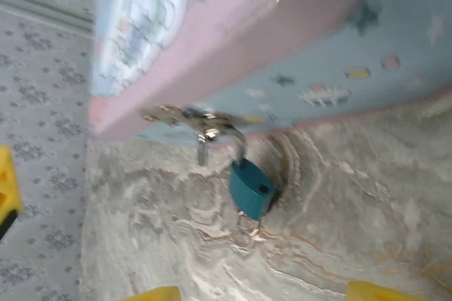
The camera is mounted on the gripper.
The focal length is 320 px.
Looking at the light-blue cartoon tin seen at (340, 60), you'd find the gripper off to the left in this shot.
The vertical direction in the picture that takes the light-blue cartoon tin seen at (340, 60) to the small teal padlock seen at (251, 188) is down.
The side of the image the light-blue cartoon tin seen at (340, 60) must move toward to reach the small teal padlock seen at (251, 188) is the left.
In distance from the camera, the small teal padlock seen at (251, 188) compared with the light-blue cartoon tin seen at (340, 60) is farther.
